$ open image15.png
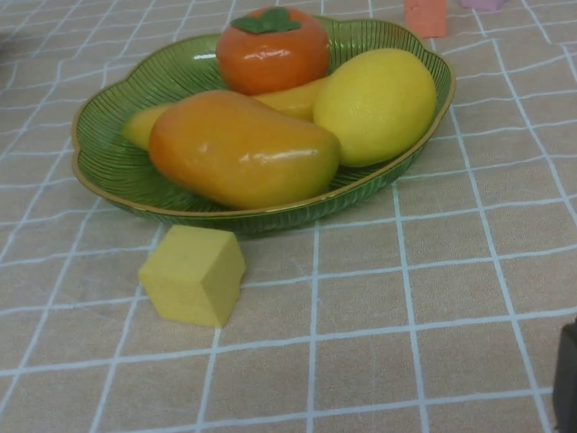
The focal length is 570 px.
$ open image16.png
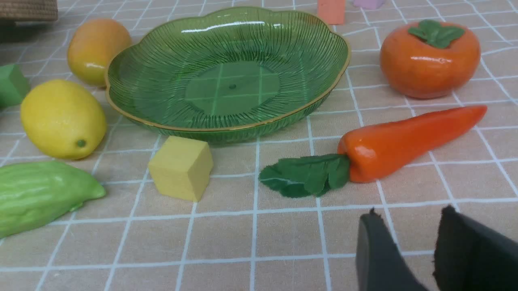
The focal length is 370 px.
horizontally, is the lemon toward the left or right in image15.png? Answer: right
